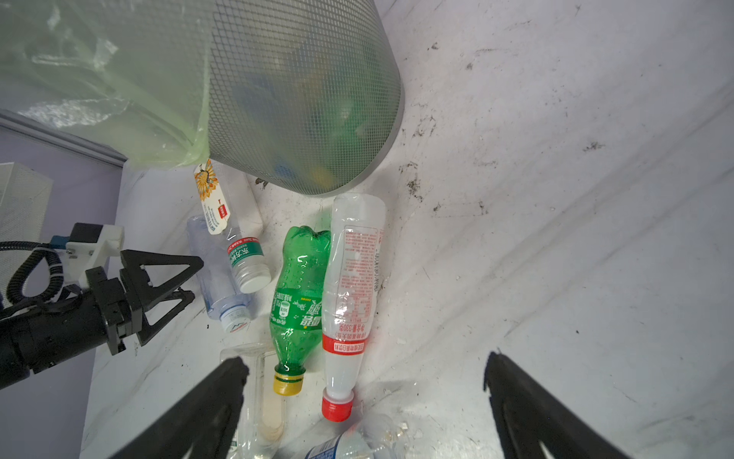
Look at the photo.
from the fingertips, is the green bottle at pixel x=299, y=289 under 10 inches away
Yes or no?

Yes.

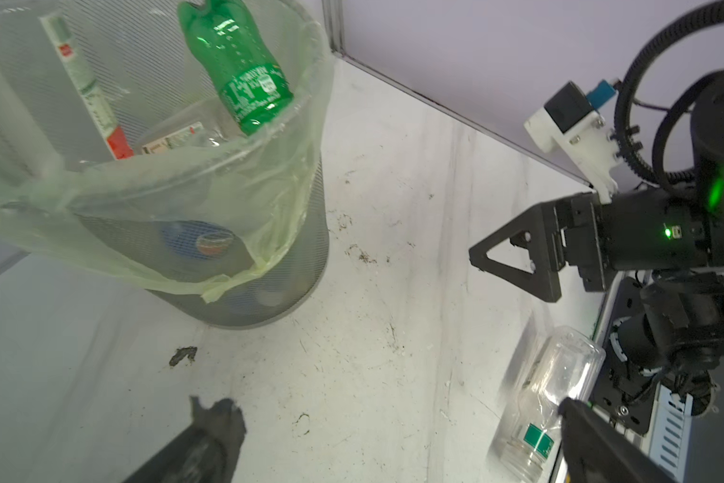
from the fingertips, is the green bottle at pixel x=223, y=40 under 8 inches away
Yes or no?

No.

